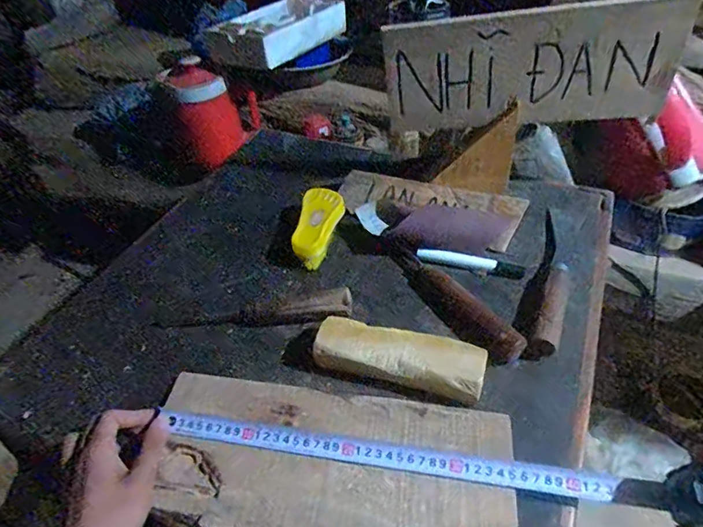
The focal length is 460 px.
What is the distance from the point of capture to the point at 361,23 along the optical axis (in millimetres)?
1082

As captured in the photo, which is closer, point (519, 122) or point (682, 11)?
point (682, 11)

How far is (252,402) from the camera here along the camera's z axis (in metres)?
0.465

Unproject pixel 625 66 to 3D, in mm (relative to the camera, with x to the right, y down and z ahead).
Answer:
(326, -234, 544)

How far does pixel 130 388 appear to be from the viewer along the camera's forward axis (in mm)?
503

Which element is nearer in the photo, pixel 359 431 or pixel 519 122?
pixel 359 431

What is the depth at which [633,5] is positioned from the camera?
0.501m

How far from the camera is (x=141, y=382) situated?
0.508 meters

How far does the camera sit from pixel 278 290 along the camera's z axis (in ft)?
1.971

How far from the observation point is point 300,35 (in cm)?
101.3

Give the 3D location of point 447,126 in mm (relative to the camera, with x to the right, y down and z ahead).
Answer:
(135, -193, 642)

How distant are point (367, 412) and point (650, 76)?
1.692 ft

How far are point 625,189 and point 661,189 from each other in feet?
0.166

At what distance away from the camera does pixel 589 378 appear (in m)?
0.476

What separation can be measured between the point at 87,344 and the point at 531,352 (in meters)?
0.450

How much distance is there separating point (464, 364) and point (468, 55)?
0.375 meters

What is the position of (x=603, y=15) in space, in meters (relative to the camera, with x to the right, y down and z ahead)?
(0.283, -0.278, 0.513)

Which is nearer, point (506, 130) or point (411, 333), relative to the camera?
point (411, 333)

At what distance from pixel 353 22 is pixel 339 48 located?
0.220ft

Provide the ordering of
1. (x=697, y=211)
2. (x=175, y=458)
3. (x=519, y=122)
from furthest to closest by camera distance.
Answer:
(x=697, y=211) → (x=519, y=122) → (x=175, y=458)

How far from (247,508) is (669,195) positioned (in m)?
0.770

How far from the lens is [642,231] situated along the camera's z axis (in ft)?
2.537

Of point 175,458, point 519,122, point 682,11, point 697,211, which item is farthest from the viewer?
point 697,211
